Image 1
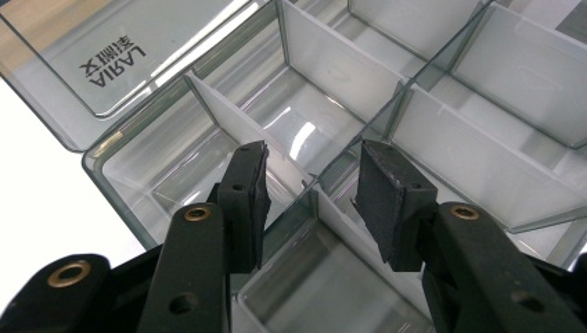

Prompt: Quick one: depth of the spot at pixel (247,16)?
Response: 17.6 cm

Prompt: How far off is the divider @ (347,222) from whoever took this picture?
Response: 9.0 cm

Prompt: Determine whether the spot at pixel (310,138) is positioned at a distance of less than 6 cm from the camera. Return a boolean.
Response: False

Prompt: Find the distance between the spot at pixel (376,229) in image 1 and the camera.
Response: 8.0 cm

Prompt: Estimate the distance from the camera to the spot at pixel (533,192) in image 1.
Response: 9.5 cm

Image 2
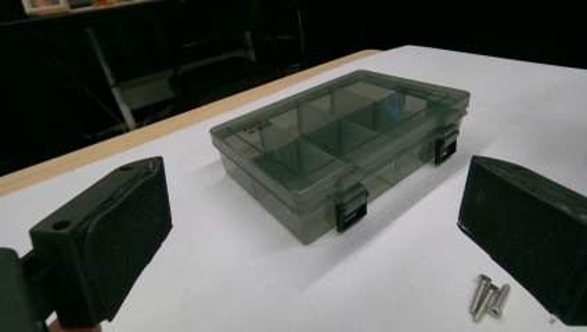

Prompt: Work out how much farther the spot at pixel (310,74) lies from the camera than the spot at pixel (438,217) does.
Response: 34.9 cm

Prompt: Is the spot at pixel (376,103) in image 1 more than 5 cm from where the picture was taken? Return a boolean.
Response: True

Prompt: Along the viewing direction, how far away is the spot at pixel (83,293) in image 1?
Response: 4.8 cm

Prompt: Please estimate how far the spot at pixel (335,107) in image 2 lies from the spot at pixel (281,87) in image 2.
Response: 20.8 cm

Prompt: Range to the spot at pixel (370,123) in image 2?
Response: 29.9 cm

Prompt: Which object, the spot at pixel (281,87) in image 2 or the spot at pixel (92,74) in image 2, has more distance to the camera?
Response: The spot at pixel (92,74) in image 2

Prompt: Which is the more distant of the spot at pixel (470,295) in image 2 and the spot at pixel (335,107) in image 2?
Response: The spot at pixel (335,107) in image 2

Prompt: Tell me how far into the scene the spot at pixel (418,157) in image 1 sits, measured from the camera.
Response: 13.0 cm

